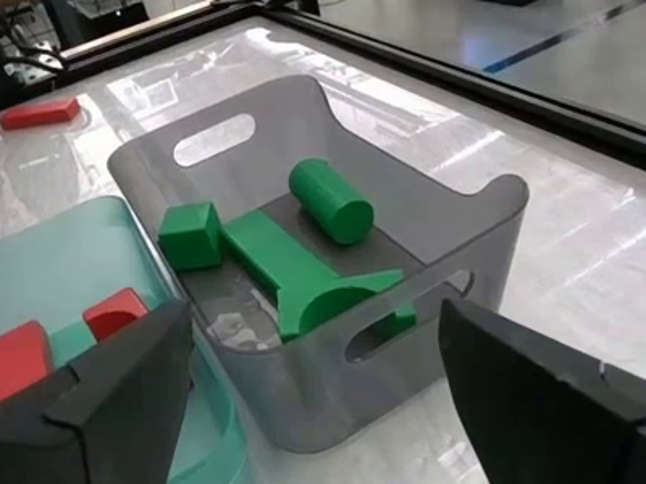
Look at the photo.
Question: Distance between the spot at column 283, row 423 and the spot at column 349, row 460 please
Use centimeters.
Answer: It's about 3.4 centimeters.

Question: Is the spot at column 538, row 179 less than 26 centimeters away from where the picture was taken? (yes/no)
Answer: No

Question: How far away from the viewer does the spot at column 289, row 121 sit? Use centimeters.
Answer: About 33.6 centimeters.

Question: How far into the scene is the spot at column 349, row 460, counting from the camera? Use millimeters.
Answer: Estimated at 219 millimeters.

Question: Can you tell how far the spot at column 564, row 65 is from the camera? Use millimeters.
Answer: It's 2119 millimeters away.

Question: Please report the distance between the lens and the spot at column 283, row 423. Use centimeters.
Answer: 20.6 centimeters.

